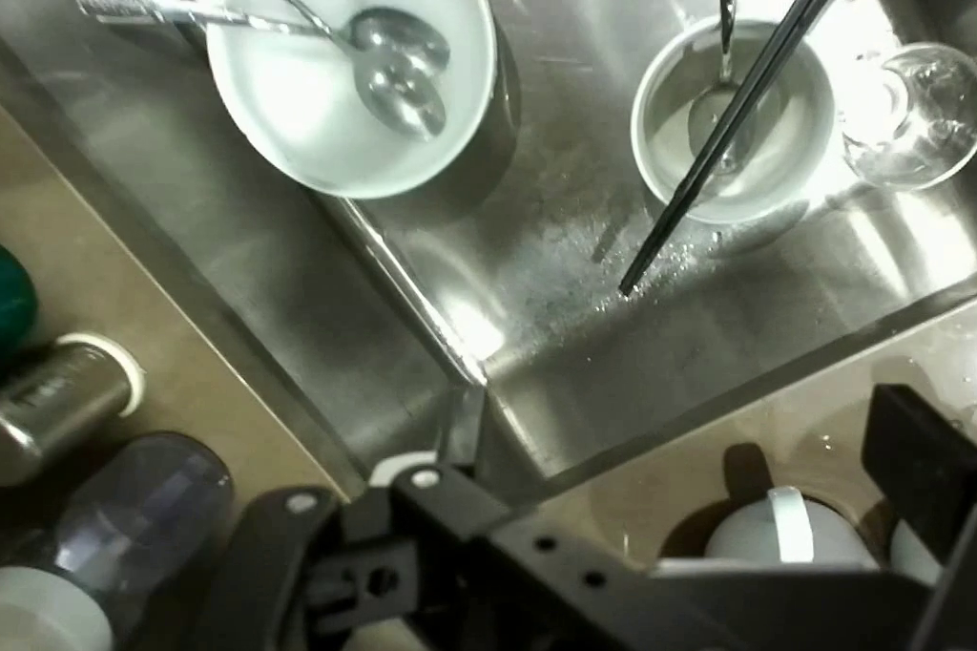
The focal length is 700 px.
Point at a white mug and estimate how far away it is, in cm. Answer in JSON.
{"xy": [839, 542], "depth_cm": 30.7}
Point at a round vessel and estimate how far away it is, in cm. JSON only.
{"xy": [780, 176], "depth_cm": 41.7}
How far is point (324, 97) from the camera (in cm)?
42.9
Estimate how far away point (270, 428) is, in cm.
35.7
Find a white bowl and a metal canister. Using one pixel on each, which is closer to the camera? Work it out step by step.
White bowl: pixel (289, 123), depth ≈ 42.8 cm
Metal canister: pixel (42, 411), depth ≈ 31.1 cm
Depths: 31.1 < 42.8
Closer: metal canister
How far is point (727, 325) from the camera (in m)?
0.49
